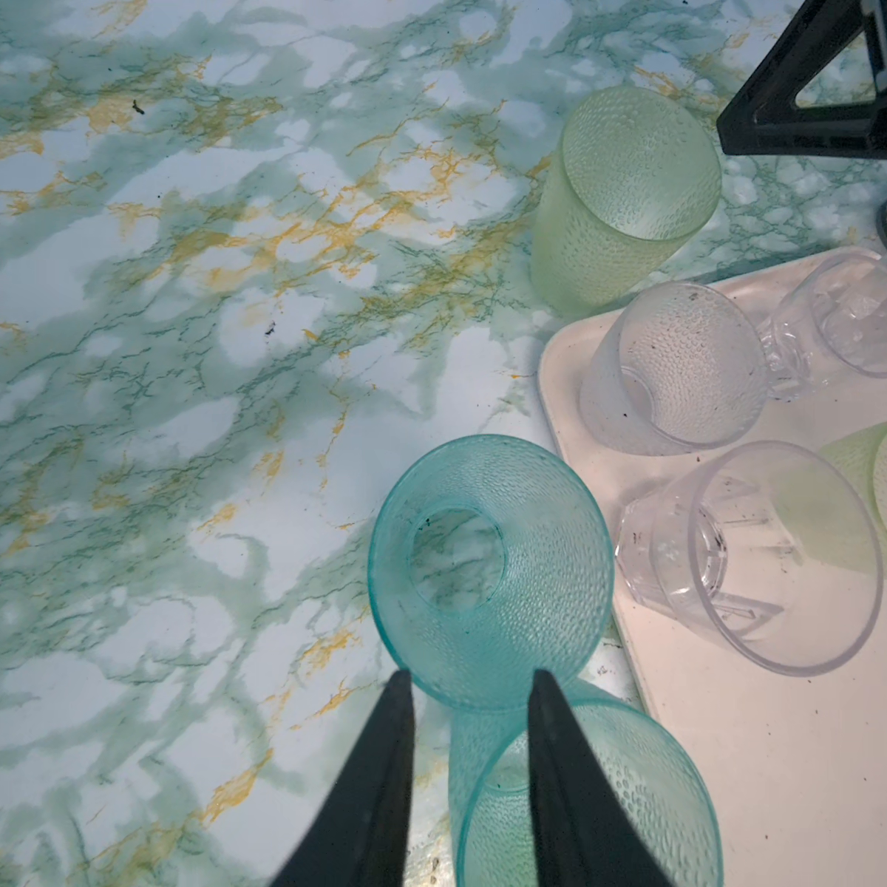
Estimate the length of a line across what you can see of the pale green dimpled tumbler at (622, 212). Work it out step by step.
Actual size ≈ 6.7 cm
Endpoints: (557, 147), (667, 258)
Size in pixels = √((667 - 557)² + (258 - 147)²) = 156 px
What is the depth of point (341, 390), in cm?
28.0
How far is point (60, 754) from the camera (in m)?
0.223
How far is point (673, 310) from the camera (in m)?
0.228
